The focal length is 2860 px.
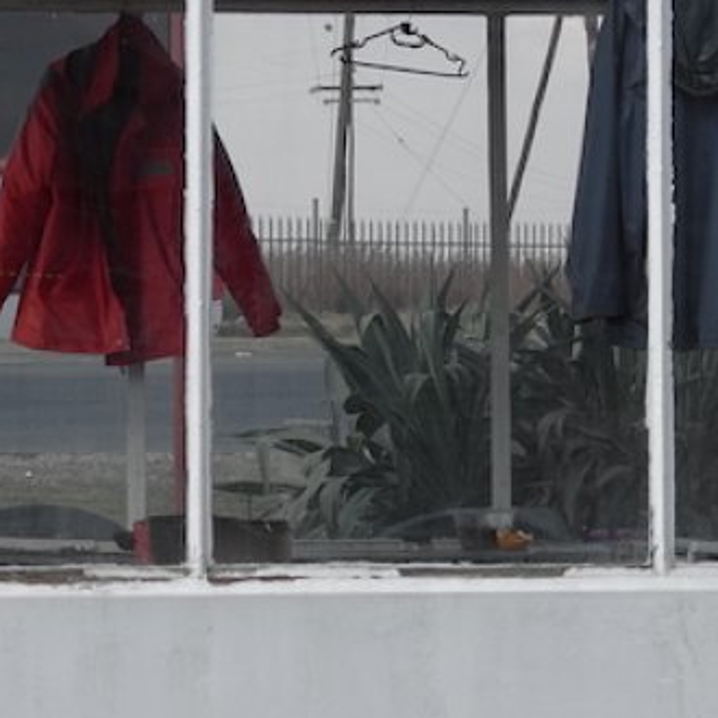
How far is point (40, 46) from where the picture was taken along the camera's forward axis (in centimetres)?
794

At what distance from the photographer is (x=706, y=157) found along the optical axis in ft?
24.2

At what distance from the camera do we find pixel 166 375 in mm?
7501

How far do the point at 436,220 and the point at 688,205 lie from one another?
1.04 meters

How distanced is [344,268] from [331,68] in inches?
22.1

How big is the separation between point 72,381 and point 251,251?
667mm

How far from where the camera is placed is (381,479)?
26.1 ft

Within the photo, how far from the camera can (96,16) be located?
770 centimetres

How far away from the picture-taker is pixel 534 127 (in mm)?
8072

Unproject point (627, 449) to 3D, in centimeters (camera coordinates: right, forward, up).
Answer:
(71, 755, -24)

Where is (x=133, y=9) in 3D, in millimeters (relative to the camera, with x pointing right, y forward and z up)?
(-594, 7530, 922)

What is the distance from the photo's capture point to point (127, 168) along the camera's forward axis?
24.9ft

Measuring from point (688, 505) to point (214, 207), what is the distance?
1420 millimetres

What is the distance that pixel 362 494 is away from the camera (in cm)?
782

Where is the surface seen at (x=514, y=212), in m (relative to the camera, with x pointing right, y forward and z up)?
(0.43, 8.01, 0.41)

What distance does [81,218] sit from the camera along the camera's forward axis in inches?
303

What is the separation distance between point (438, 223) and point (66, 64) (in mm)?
1172

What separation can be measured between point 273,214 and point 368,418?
0.73 metres
